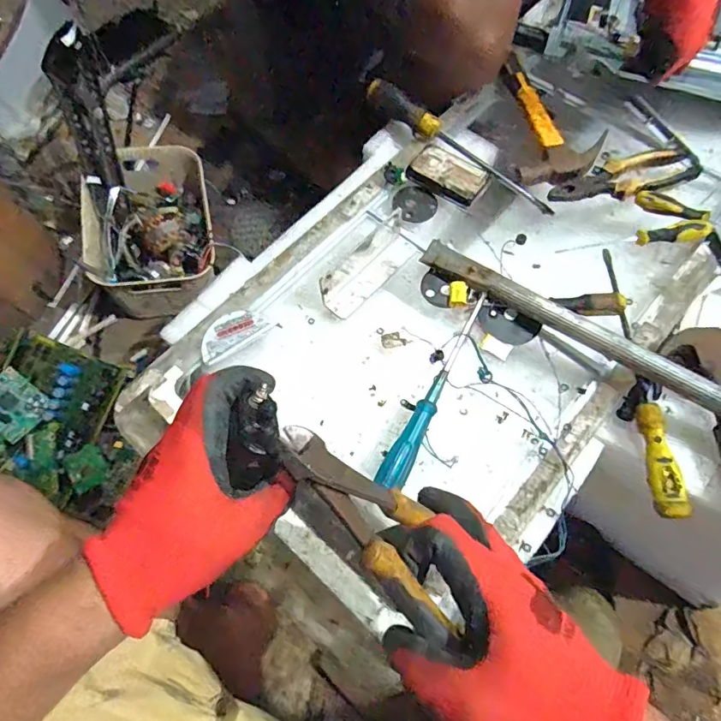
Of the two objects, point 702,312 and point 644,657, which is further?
point 644,657

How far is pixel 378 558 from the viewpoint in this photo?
25.7 cm

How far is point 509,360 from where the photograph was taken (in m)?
0.515

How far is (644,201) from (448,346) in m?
0.320

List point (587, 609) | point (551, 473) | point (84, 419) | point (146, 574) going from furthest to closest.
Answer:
point (84, 419) → point (587, 609) → point (551, 473) → point (146, 574)

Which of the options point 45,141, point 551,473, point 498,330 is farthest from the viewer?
point 45,141

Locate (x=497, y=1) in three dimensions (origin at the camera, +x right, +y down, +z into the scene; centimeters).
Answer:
(16.0, -42.1, 56.0)

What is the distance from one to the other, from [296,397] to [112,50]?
1148mm

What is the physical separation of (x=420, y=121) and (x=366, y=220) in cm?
16.0

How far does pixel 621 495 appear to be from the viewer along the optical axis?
0.675 meters

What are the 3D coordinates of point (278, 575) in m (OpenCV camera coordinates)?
(-0.075, 0.197, 0.437)

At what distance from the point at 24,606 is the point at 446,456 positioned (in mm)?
351

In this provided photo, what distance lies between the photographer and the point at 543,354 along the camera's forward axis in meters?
0.518

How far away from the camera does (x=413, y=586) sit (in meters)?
0.258

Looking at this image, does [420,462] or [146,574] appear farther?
[420,462]

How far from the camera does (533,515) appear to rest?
18.16 inches

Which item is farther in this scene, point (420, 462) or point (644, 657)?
point (644, 657)

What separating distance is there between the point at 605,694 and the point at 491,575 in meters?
0.067

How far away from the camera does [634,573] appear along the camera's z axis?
0.666 m

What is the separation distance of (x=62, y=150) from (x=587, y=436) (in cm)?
122.1

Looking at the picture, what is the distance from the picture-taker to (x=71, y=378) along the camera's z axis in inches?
30.41

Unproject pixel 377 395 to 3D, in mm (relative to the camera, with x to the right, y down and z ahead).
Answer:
(18, 37, 508)

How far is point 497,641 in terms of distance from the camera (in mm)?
226
